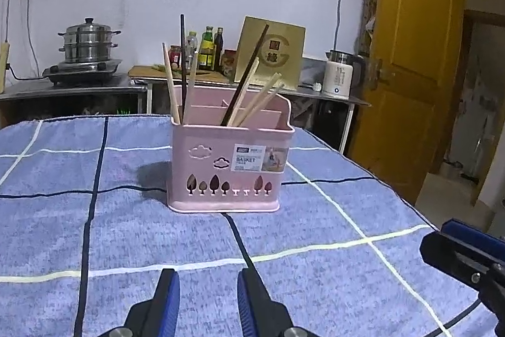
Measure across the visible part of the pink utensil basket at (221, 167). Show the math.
True span ~ 13.9 cm
Edge pixels: (171, 147), (287, 155)
Apparent span = sqrt((287 - 171)**2 + (155 - 147)**2) = 116 px
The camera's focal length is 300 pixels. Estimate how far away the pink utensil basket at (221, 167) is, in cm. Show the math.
Depth = focal length * true span / apparent span = 300 * 13.9 / 116 = 35.9 cm
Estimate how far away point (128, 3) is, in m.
1.367
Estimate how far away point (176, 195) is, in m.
0.369
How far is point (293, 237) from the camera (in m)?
0.341
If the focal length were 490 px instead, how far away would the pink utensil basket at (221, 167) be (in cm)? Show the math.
Depth = focal length * true span / apparent span = 490 * 13.9 / 116 = 58.7 cm
